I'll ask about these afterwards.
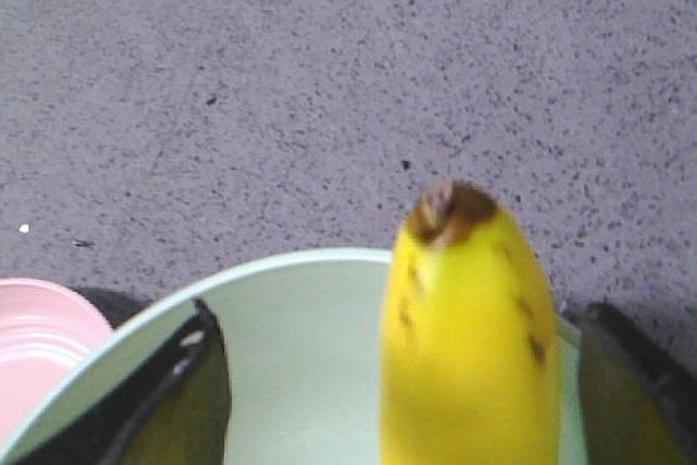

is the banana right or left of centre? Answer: Right
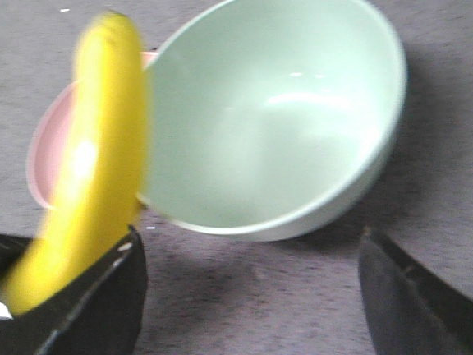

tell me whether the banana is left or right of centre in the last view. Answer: Left
